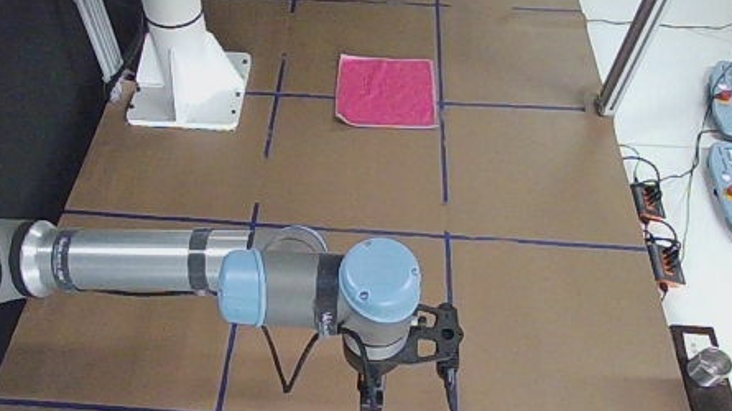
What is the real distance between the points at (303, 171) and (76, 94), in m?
0.635
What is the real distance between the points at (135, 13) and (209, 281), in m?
0.837
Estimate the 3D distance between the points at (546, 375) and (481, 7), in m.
1.094
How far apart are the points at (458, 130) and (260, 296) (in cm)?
95.9
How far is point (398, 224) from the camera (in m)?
1.258
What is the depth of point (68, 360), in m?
1.076
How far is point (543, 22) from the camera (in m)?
1.641
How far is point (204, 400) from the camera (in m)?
1.036
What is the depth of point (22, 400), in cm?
103.4
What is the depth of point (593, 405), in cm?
103.2
